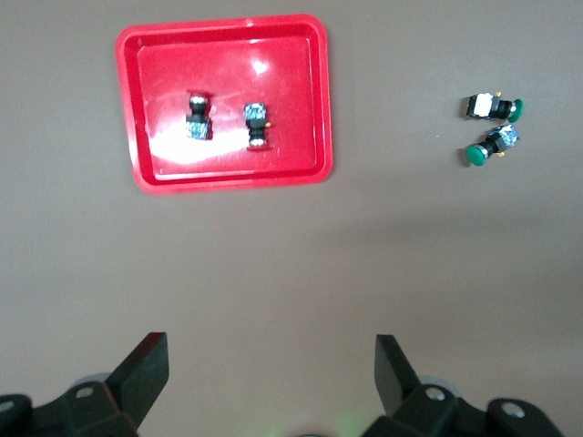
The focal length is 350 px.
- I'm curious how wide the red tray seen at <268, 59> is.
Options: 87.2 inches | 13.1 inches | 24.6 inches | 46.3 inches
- 13.1 inches
